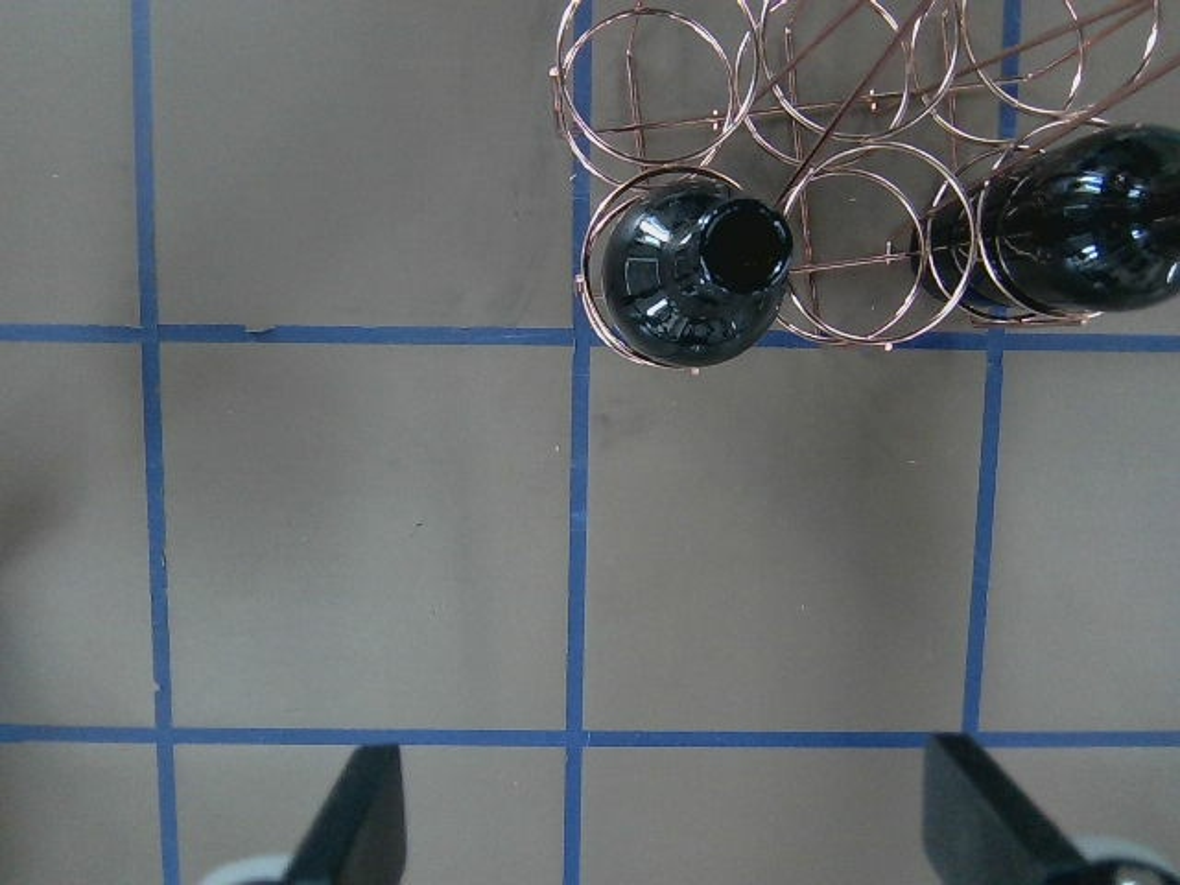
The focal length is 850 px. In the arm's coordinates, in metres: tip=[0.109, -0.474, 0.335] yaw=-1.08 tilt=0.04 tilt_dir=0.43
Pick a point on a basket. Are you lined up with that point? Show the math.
Basket: at (832, 113)
Where the gripper would land: (615, 510)
Gap right in the image ≈ 0.123 m
Gap up in the image ≈ 0.223 m
Image right, in the arm's axes = (cos(yaw), sin(yaw)) = (cos(-1.08), sin(-1.08)) = (0.471, -0.882)
Image up, in the arm's axes = (-sin(yaw), cos(yaw)) = (0.882, 0.471)
Move = gap right * image right + gap up * image up = 0.123 * (0.471, -0.882) + 0.223 * (0.882, 0.471) = (0.255, -0.003) m
New position = tip + move = (0.109, -0.474) + (0.255, -0.003) = (0.364, -0.477) m
Length of the move = sqrt(0.255^2 + (-0.003)^2) = 0.255 m
Lined up (within 0.02 m)? 0.255 >= 0.02, so no
